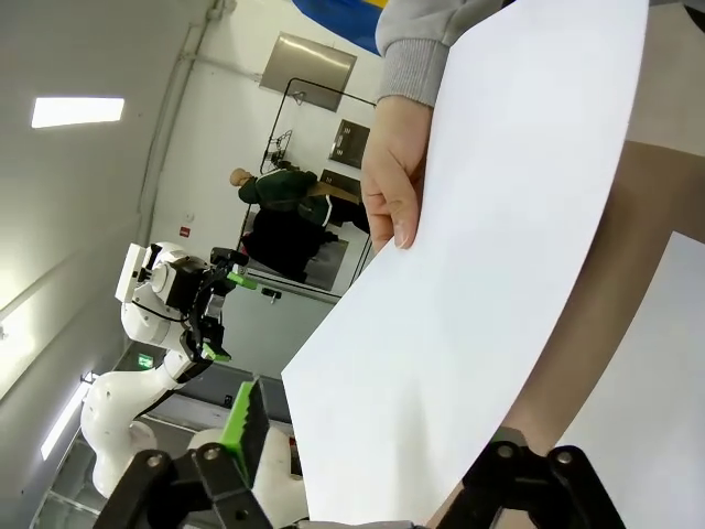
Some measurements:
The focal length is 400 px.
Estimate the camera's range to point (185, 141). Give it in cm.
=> 375
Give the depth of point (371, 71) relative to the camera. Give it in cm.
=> 362
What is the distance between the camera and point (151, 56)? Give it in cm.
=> 277
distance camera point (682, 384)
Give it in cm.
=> 22
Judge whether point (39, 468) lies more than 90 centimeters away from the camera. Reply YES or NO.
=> YES
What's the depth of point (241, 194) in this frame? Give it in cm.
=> 327
